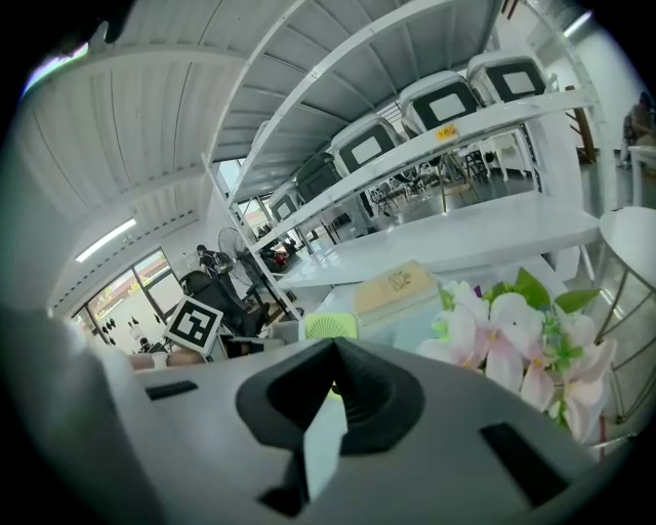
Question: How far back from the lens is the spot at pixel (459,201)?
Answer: 1.665 m

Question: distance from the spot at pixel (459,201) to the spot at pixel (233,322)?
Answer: 2.926 m

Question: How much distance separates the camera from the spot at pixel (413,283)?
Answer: 0.367 m

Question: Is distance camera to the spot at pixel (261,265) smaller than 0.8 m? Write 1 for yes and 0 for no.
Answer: 0

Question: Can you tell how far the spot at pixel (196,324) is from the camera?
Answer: 0.157 m

